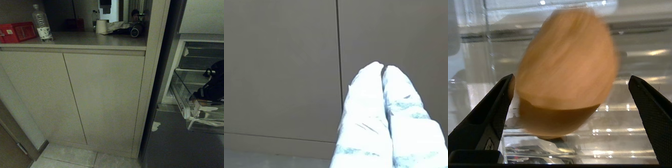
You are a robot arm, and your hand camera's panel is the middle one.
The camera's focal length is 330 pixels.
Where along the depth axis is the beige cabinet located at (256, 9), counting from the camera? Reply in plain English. About 32.4 inches from the camera.
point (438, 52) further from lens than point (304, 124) Nope.
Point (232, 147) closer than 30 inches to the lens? Nope.
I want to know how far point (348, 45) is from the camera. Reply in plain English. I'd say 33.4 inches.
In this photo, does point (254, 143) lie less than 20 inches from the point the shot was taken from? Nope.
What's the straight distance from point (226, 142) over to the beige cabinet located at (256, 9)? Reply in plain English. approx 25.0 inches
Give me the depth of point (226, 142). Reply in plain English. 49.6 inches, roughly.
